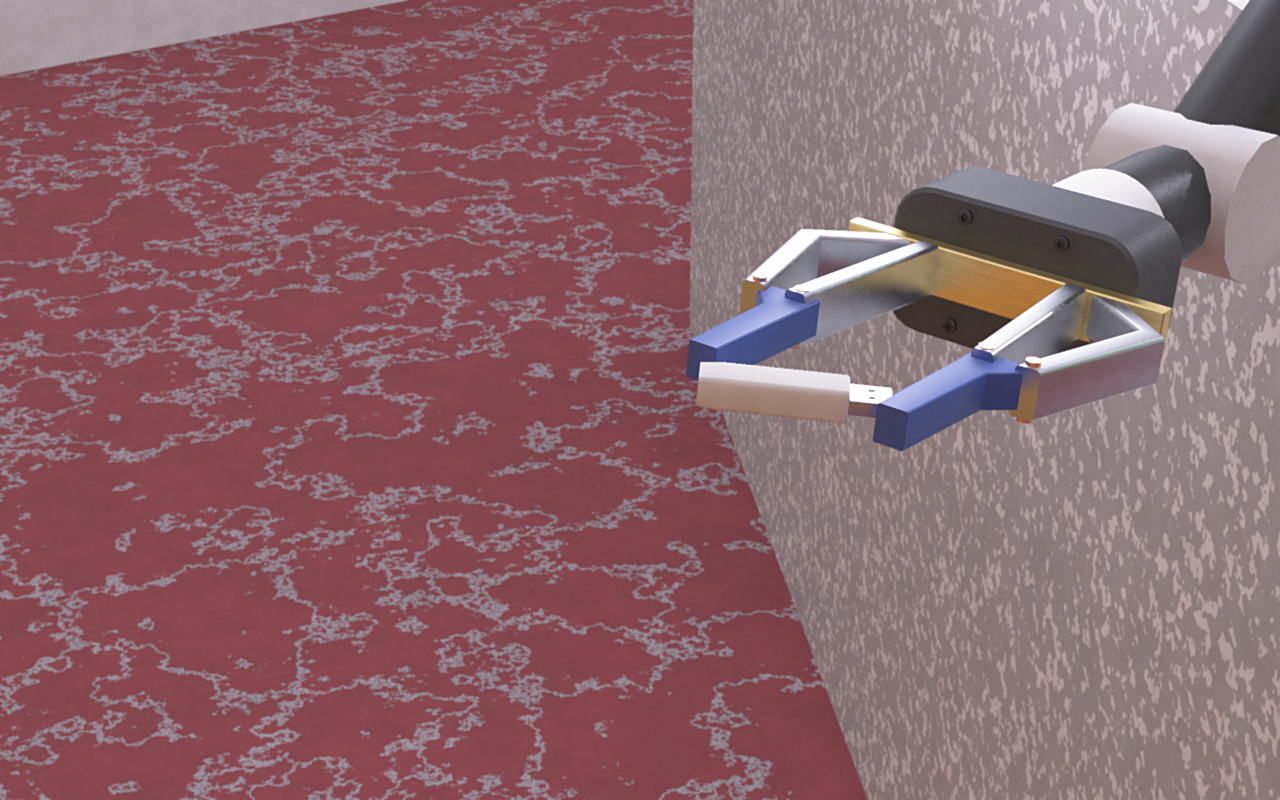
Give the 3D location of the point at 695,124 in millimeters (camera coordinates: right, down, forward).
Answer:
(69, -343, 2758)

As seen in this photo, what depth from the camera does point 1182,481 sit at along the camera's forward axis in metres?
1.128

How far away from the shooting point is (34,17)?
3938 mm

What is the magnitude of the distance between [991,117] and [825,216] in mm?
552

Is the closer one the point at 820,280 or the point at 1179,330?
the point at 820,280

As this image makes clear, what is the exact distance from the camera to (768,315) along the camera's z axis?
2.130 feet

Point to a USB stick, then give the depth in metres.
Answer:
(785, 392), 0.603 metres

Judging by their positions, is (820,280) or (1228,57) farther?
(1228,57)

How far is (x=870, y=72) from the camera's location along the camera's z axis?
178.2 cm

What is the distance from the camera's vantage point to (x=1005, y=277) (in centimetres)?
70.2

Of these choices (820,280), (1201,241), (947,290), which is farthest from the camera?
(1201,241)

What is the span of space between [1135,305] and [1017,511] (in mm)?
763

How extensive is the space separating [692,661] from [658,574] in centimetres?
17.4

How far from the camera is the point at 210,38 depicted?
13.642 ft

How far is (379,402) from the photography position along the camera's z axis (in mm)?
2685

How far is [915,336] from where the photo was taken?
1.677m

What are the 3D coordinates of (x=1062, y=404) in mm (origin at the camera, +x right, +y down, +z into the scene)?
(121, 1, 633)

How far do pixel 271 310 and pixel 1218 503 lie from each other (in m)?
2.029
